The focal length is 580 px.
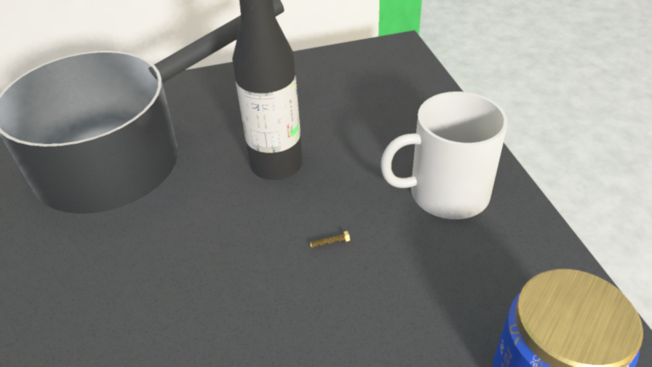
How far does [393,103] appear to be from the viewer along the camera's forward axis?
2.393 ft

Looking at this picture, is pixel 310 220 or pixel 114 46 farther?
pixel 114 46

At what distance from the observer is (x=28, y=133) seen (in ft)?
2.129

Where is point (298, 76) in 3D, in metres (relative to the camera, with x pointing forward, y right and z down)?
(0.782, -0.037, -0.146)

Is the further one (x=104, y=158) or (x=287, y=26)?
(x=287, y=26)

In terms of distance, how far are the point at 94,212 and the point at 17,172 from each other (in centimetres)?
12.7

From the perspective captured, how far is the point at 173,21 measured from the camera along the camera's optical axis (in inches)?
37.46

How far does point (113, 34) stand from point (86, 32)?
0.041 metres

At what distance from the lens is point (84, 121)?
27.98 inches

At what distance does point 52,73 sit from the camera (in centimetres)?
65.5

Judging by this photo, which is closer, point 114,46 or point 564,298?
point 564,298

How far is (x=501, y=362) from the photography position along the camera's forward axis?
16.80 inches

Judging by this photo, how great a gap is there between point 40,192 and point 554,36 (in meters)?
2.549

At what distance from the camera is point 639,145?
6.827 feet

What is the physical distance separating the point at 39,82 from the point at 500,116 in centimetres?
50.2

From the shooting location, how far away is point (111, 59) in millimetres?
666

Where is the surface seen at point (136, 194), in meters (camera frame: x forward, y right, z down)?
(0.614, -0.202, 0.011)
